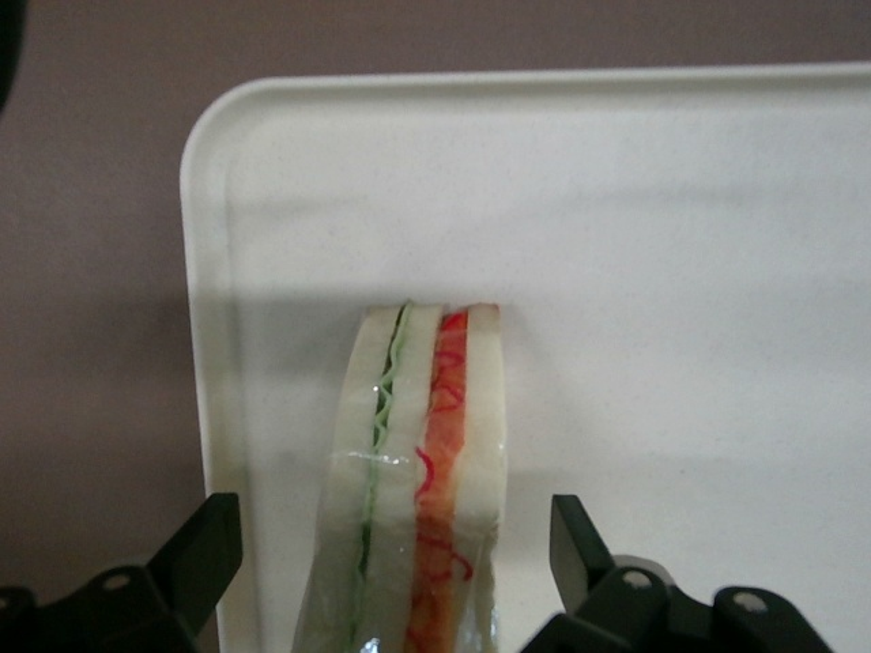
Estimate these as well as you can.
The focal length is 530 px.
Would the cream tray @ (681, 272) remain out ahead of the end effector after it moves 0.5 inches forward? Answer yes or no. yes
If I want the jaws centered on the cream tray @ (681, 272) vertically in the wrist view, how far up or down do I go (inches)? A rough figure will do. up 3 inches
For the tool to point directly at the sandwich @ (415, 461), does it move up or down in the camera picture? up
Which side would I find the cream tray @ (681, 272) on relative to my fingers, left or right? right
